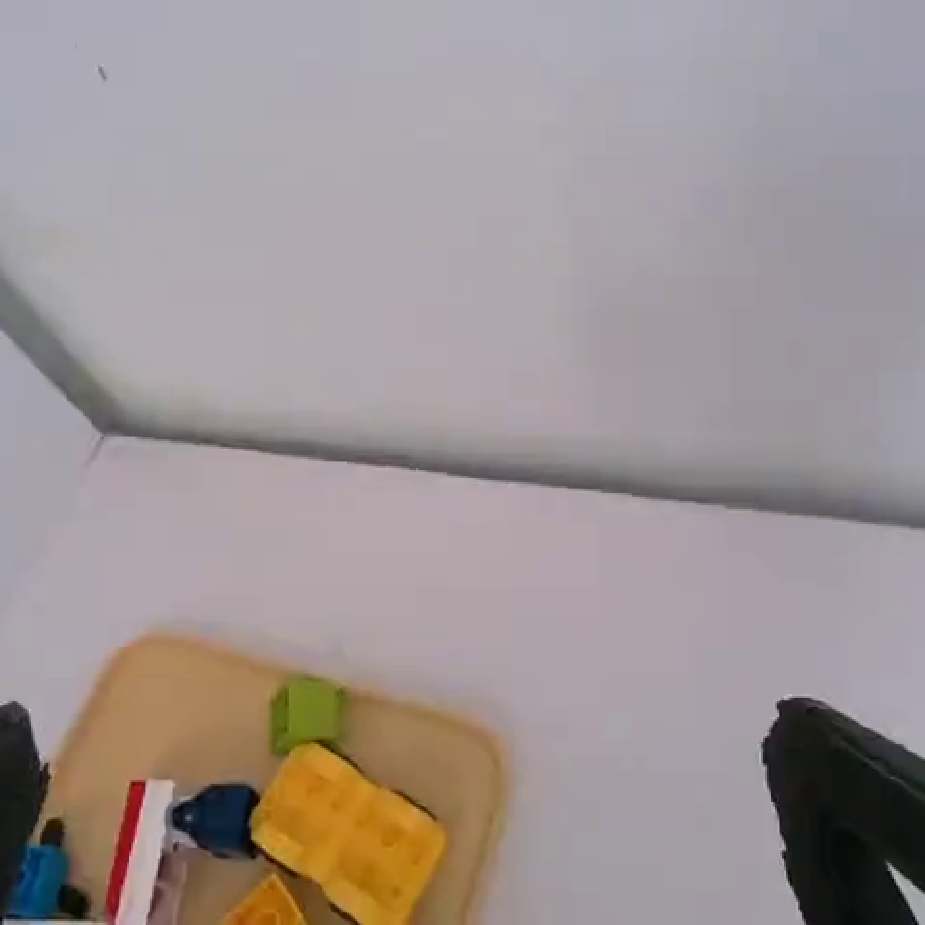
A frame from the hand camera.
Q1. What's the grasp width for the green brick at pixel (305, 715)?
A1. 1.6 in.

Q2. How far away from the viewer does the yellow brick at pixel (349, 835) sit?
A2. 14.5 in.

